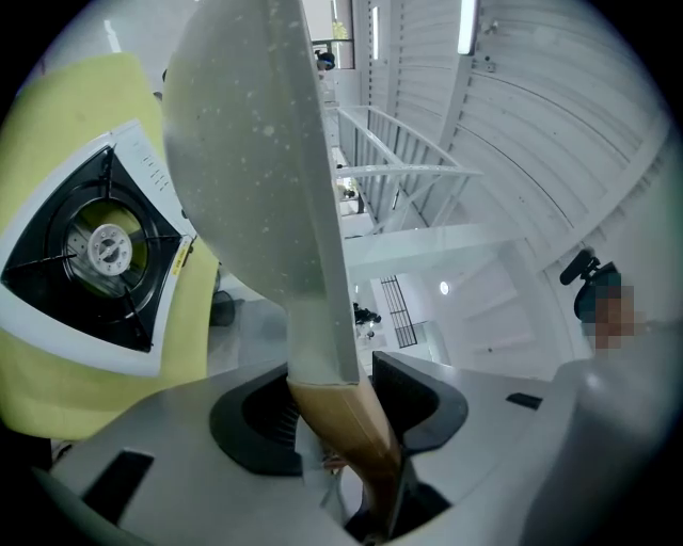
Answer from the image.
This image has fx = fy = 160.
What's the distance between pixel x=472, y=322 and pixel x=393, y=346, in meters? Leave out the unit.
2.94

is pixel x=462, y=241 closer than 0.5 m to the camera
Nope.

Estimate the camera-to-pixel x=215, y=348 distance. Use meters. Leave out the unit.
0.93

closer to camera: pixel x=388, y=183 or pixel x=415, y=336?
pixel x=388, y=183

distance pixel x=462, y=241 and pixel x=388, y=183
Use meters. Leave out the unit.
0.68

